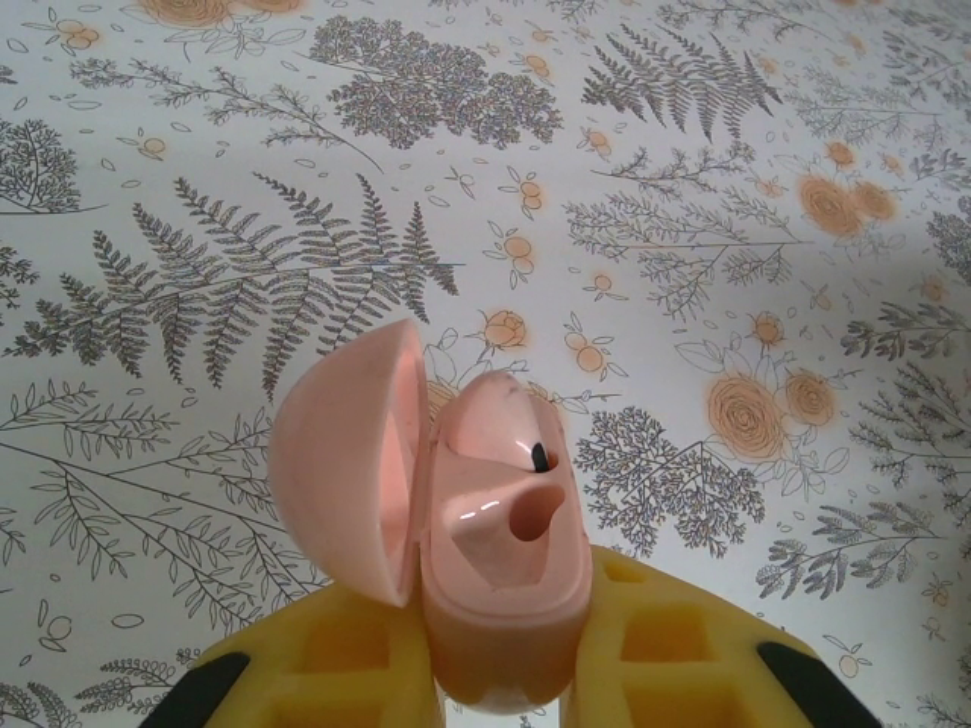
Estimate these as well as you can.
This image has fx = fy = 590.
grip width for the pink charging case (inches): 1.7
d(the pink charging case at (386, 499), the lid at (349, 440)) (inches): 0.3
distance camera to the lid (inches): 2.5
